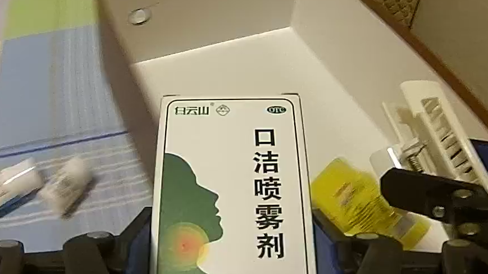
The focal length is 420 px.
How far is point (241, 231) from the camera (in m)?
0.127
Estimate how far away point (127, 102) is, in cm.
33.5
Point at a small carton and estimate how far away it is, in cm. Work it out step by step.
Pixel: (233, 263)
Edge pixels: (152, 216), (310, 216)
Apparent span = 310 - 152 = 158 px
Actual span ≈ 5.0 cm
Depth = focal length · actual span / apparent span = 420 · 5.0 / 158 = 13.3 cm
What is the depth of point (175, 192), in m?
0.133
